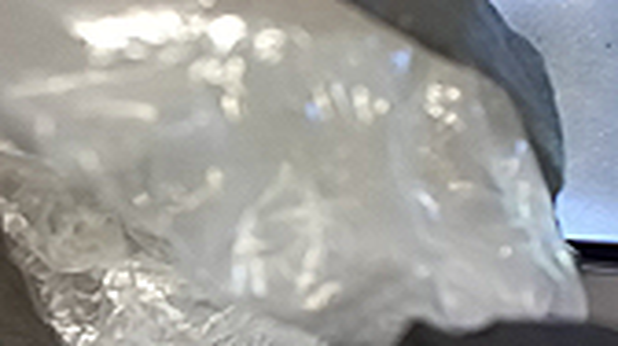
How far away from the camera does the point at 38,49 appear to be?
165mm

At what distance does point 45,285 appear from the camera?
196mm

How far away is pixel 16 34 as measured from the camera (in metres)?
0.161

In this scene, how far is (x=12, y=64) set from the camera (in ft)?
0.555

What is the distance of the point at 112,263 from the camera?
0.198 meters

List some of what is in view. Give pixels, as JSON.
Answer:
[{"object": "trash bag", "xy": [277, 174]}]
